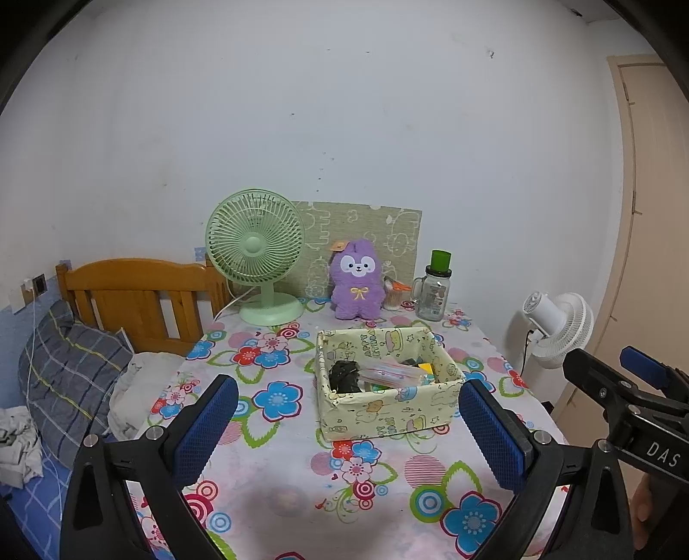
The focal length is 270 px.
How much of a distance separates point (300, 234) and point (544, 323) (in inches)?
31.60

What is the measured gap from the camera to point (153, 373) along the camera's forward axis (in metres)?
0.518

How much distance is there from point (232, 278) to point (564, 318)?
101.0 centimetres

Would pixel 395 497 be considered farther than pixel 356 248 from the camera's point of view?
No

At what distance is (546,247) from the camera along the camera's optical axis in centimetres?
78.1

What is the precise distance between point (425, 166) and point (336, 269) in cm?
39.7

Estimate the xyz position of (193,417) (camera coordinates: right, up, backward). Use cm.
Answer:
(-5.4, -4.1, -7.5)

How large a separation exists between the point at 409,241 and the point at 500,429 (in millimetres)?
737

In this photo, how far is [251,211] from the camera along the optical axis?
0.483 metres

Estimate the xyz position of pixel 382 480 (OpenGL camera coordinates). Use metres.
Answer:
(0.045, -0.229, -0.282)

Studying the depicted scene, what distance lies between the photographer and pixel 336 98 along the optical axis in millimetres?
576

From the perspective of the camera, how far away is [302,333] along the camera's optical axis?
0.612 metres

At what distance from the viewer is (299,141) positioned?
0.625 m

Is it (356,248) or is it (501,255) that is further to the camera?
(501,255)

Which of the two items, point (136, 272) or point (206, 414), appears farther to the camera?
point (136, 272)

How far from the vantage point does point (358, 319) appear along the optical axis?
27.09 inches

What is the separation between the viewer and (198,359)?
1.568 feet

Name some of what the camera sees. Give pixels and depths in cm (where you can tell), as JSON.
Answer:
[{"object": "mint-green desk fan", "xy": [255, 254], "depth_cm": 51.5}, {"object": "green-lidded glass jar", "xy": [434, 293]}, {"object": "cartoon-print fabric box", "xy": [388, 414], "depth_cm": 32.2}, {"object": "fluffy purple plush rabbit", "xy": [356, 286], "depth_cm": 67.1}]
